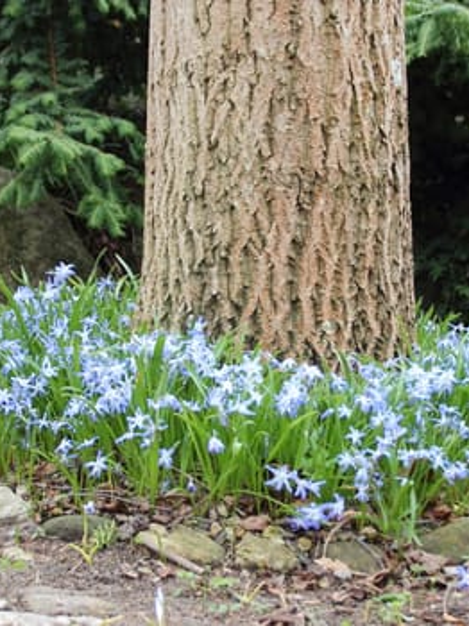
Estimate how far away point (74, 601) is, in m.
2.131
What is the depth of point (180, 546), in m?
2.410
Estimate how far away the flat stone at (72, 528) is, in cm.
249.6
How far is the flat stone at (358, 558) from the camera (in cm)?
243.9
